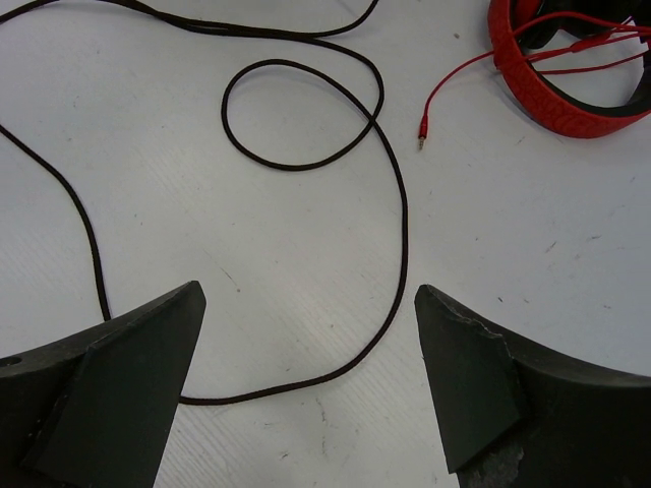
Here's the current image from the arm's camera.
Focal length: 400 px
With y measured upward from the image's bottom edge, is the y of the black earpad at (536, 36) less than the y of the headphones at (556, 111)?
No.
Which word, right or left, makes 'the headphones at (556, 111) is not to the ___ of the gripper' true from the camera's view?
Left.
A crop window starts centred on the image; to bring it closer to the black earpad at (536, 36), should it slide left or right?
Right.
